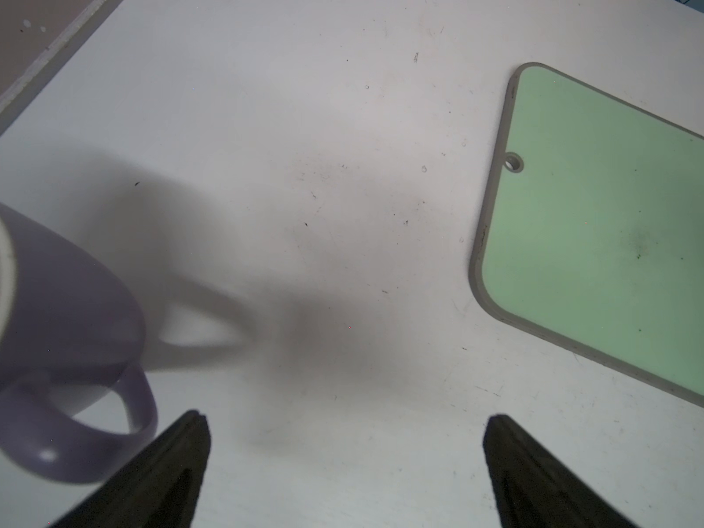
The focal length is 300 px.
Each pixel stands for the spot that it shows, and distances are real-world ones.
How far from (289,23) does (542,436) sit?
354 mm

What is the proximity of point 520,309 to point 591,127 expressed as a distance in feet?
0.60

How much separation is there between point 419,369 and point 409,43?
0.27 meters

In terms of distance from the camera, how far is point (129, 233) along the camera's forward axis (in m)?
0.19

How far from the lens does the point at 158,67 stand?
8.92 inches

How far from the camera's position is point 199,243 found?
19.3 centimetres

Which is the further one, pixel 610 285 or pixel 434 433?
pixel 610 285

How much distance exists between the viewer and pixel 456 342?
0.20 metres

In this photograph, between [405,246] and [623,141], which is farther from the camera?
[623,141]

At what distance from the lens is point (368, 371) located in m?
0.18

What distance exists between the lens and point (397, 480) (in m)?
0.17

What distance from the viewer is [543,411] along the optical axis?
19.3 cm

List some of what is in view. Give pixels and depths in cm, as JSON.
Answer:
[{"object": "lilac ceramic mug", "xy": [70, 298], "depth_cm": 10.3}]

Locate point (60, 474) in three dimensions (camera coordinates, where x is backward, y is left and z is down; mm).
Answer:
(-77, 76, 51)

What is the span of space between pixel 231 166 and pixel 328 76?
0.11 meters

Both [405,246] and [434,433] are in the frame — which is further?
[405,246]

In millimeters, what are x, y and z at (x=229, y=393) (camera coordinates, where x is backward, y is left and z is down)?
(-172, 71, 70)

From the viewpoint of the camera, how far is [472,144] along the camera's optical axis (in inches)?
9.70
